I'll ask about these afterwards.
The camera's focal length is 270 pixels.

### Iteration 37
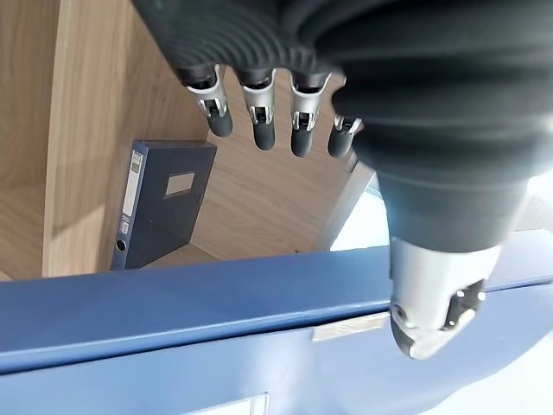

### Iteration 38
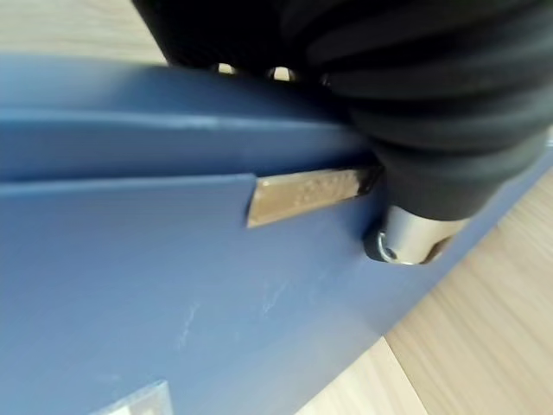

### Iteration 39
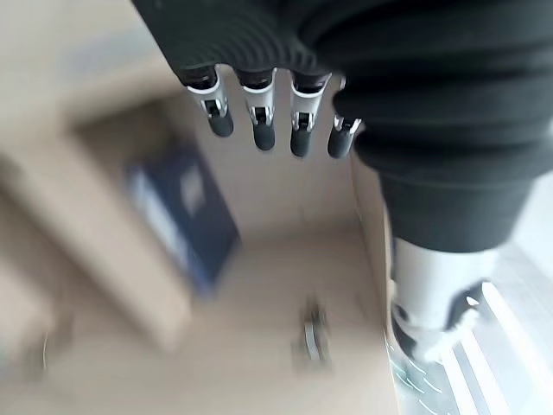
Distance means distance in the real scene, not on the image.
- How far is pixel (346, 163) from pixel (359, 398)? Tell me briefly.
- They're about 42 centimetres apart.
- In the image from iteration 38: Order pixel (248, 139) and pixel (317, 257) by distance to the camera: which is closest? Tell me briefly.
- The closer one is pixel (248, 139).
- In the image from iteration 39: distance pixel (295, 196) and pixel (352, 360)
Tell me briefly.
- My estimate is 37 centimetres.
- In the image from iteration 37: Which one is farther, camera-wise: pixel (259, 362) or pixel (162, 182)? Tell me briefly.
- I'd go with pixel (162, 182).
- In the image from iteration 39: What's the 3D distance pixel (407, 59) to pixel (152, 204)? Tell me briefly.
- Just about 45 centimetres.
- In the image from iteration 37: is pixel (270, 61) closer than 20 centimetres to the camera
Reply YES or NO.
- YES.
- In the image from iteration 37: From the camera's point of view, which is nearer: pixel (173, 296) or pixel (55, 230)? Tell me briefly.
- That would be pixel (173, 296).
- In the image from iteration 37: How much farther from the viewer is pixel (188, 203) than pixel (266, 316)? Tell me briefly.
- Looks like 55 centimetres.
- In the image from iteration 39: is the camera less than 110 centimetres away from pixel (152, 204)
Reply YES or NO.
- YES.
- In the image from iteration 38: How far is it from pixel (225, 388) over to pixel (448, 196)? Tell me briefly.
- About 11 centimetres apart.
